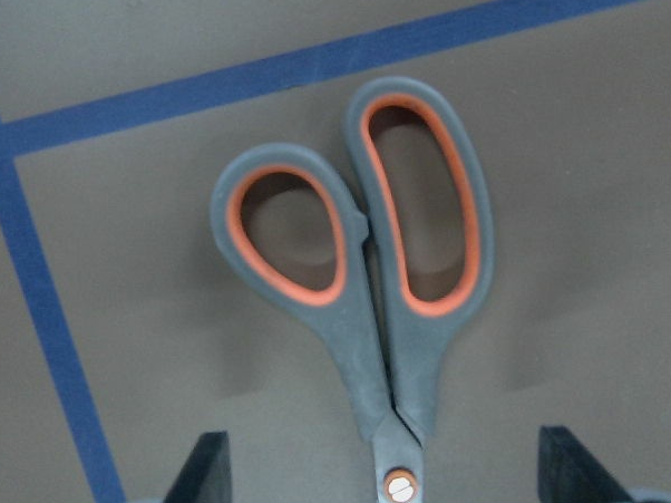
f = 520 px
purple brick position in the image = not in frame
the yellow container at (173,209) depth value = can't see any yellow container
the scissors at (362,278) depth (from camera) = 149 millimeters
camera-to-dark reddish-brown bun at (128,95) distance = no dark reddish-brown bun in this image
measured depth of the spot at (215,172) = 155 millimeters
